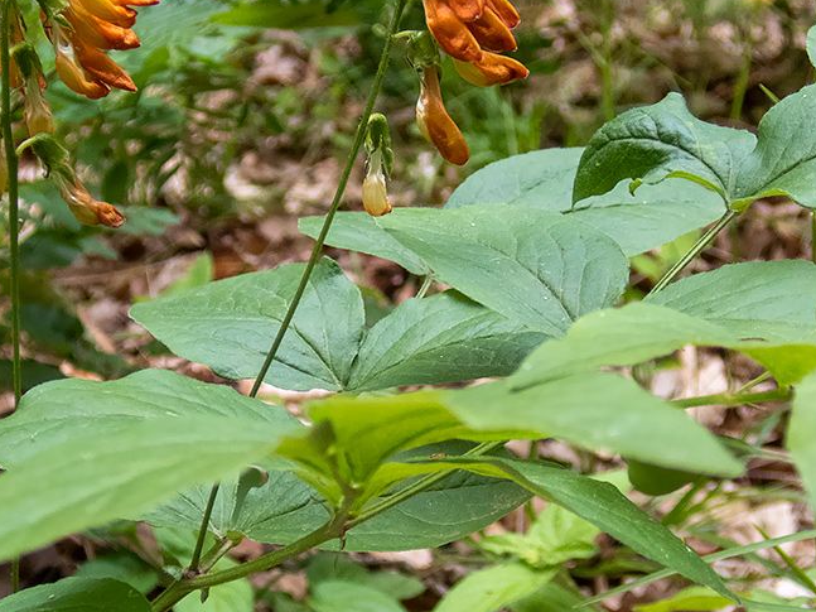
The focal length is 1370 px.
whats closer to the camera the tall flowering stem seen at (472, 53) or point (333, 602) The tall flowering stem seen at (472, 53), I think.
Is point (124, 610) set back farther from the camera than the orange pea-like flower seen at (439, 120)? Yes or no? No
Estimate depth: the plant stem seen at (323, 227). 43.6 centimetres from the camera.
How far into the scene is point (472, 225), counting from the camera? The depth is 42.3 centimetres.
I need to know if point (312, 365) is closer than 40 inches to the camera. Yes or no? Yes
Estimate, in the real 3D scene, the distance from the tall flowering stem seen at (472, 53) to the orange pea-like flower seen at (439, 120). It comes to 3.3 centimetres.
